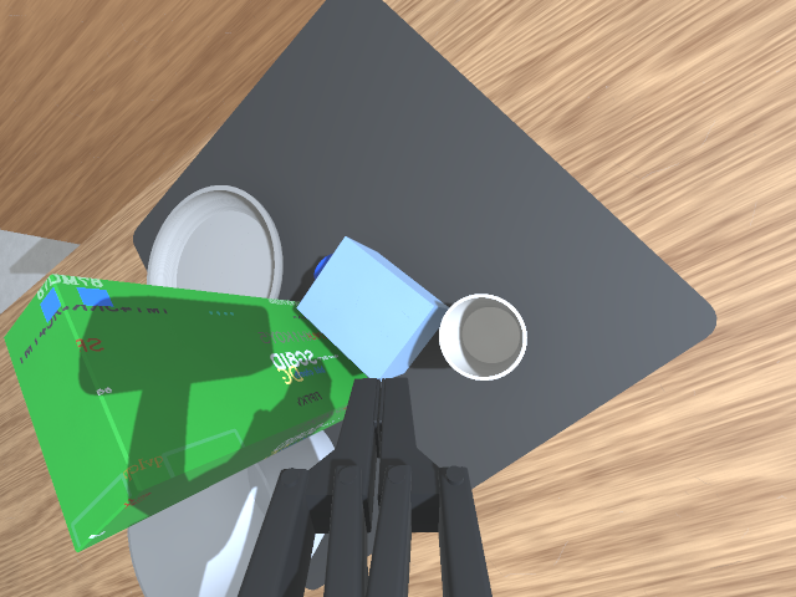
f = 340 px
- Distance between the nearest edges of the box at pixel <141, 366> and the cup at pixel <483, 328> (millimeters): 76
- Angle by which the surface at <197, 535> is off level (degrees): 81
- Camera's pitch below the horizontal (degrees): 69
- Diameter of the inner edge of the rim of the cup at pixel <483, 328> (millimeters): 45
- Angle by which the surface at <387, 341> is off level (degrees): 0
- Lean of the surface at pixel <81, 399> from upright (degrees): 90
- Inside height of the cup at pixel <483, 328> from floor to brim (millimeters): 52
